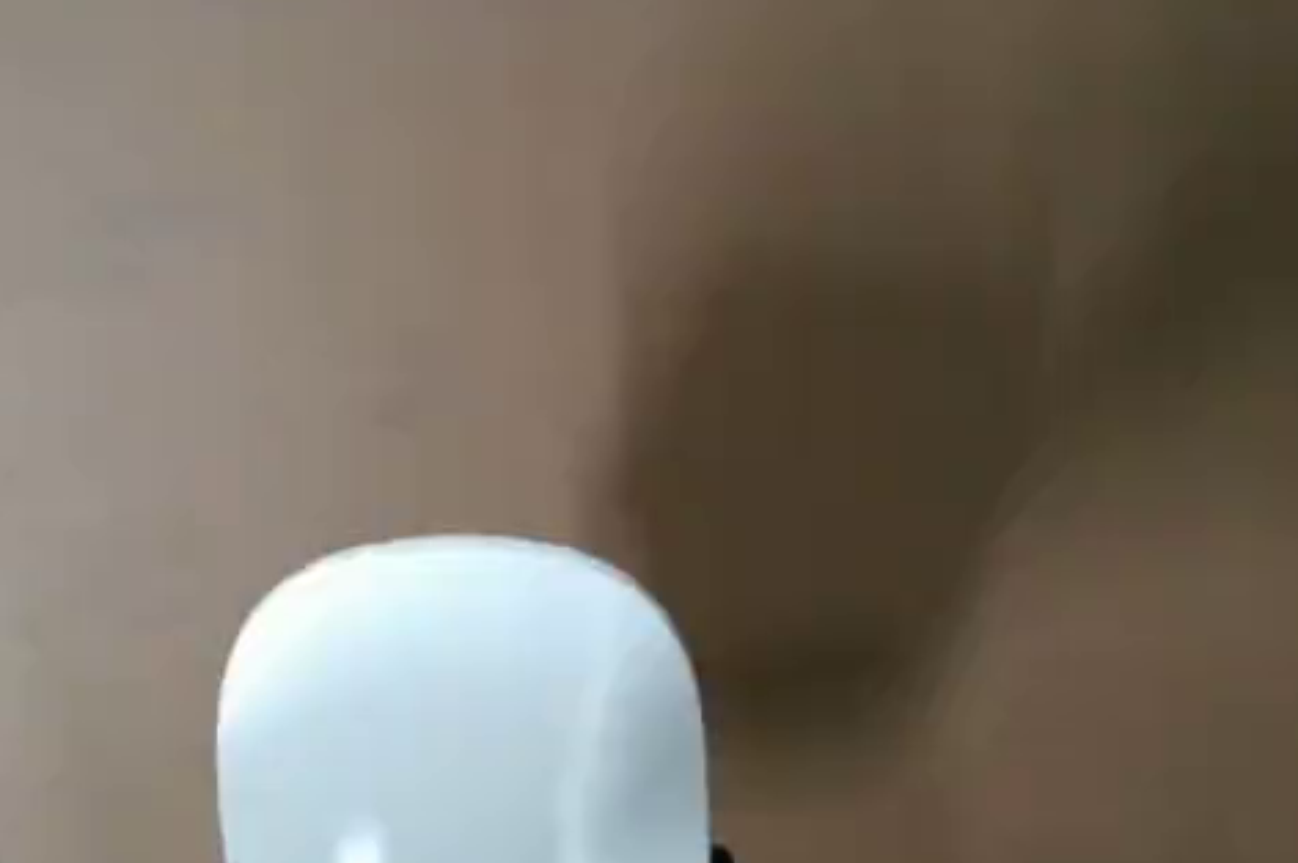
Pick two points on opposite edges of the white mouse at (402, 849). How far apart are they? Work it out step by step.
True size ≈ 5.7 cm
Opposite edges: (226, 849), (708, 849)
Size in the image = 708 - 226 = 482 px
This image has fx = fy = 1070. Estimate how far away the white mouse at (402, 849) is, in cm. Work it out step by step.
Distance from the camera = focal length * true size / size in the image = 1070 * 5.7 / 482 = 12.7 cm
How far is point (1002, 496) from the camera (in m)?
0.19
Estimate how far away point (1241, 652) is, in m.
0.20
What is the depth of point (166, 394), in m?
0.18
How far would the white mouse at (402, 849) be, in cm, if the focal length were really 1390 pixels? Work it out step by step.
Distance from the camera = focal length * true size / size in the image = 1390 * 5.7 / 482 = 16.4 cm
